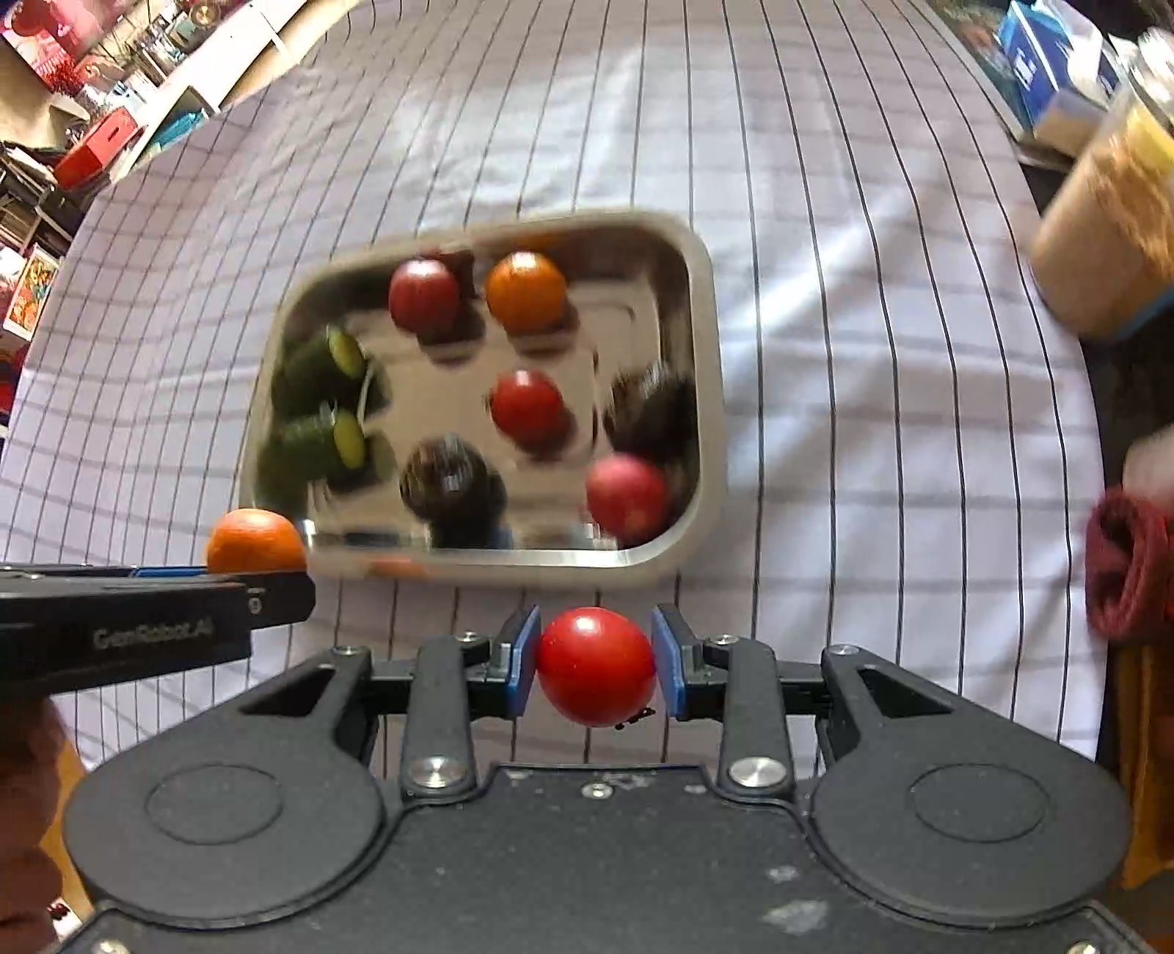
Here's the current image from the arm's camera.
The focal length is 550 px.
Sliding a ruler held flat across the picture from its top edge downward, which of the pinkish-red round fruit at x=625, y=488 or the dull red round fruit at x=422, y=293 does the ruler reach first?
the dull red round fruit

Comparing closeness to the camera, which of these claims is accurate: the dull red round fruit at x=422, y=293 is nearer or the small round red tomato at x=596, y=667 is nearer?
the small round red tomato is nearer

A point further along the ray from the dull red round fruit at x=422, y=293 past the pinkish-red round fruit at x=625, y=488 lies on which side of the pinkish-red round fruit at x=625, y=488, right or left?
right

